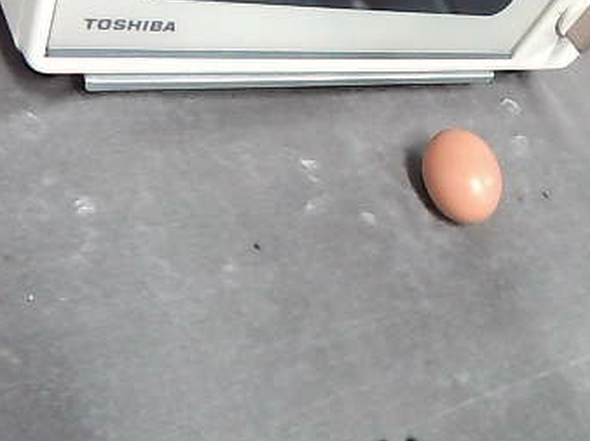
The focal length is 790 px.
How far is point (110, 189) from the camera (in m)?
0.369
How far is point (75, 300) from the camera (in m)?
0.332
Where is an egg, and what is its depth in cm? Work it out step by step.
Position in the image: (461, 173)
Edge pixels: (462, 129), (462, 222)
Span in pixels = 222 - 129 = 93 px
Actual span ≈ 5.4 cm
Depth = focal length · actual span / span in pixels = 790 · 5.4 / 93 = 45.9 cm
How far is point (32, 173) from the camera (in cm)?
35.4
